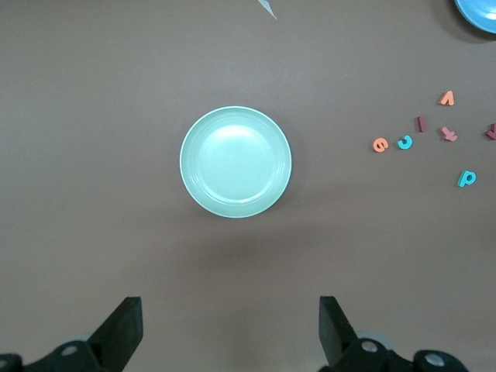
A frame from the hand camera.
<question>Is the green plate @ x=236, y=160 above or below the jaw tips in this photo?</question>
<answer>above</answer>
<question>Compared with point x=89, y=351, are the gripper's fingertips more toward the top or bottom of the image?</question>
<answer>top</answer>
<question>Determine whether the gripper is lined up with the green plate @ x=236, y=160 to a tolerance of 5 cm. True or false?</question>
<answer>false</answer>
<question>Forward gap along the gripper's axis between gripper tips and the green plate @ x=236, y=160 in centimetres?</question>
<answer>~39.1 cm</answer>
